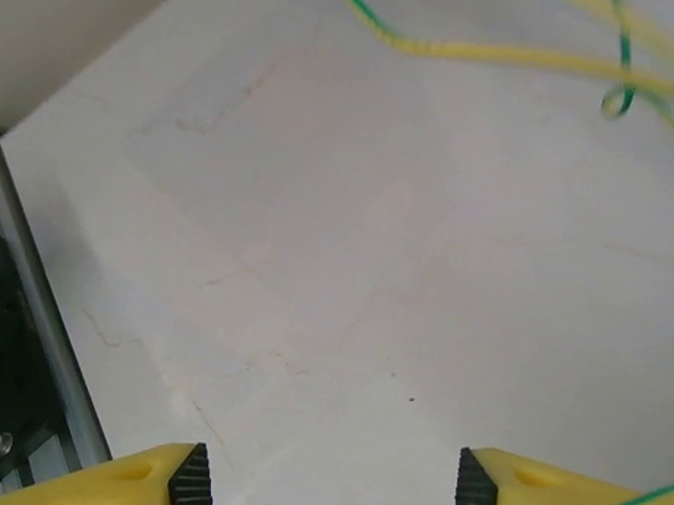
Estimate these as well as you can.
Which is at less depth: the point at <147, 316> or the point at <633, 259>?
the point at <633, 259>

The point at <267, 255> — depth, in mm?
329 millimeters

I want to know how far the point at <183, 281> is from the camera. Measure in mm.
344 millimeters

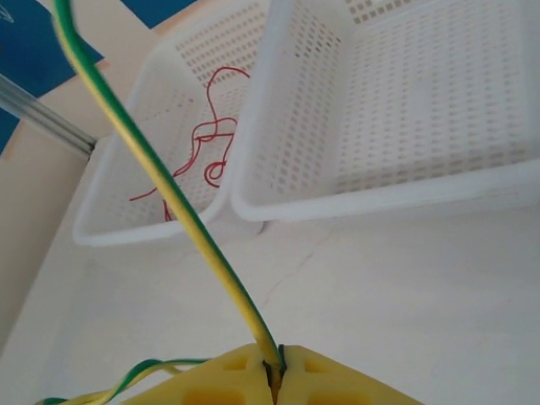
Which is at less depth: the point at <341, 312> or the point at <118, 161>?
the point at <341, 312>

The point at <295, 102> — depth, in mm?
435 millimeters

I want to know how far the point at <437, 186> is from the camera. Measure in mm.
246 millimeters

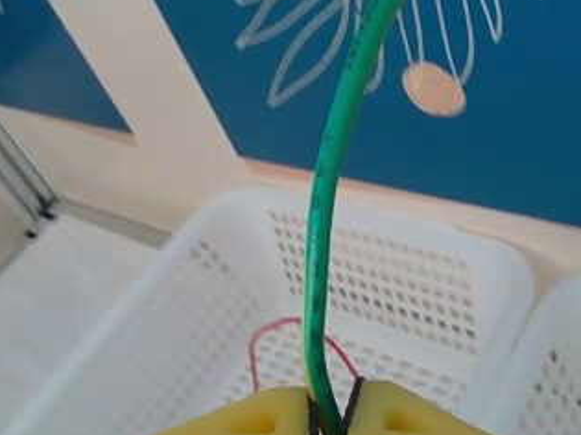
Which is at less depth: the point at <471, 229> or the point at <63, 305>?
the point at <471, 229>

The point at <222, 242> — depth, in mm?
554 millimeters

I want to know how far the point at <336, 380> is from the camera. Measure in mm.
522 millimeters

